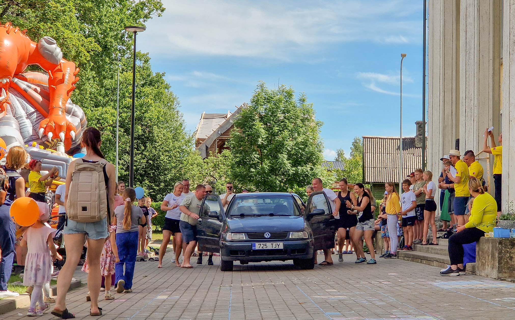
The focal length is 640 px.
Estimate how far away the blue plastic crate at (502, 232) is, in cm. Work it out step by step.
Opposite edges: (493, 232), (509, 233)
Real span ≈ 28.1 cm
Apparent span = √((509 − 493)² + (233 − 232)²) = 16 px
Distance = focal length × real span / apparent span = 640 × 28.1 / 16 = 1124.0 cm
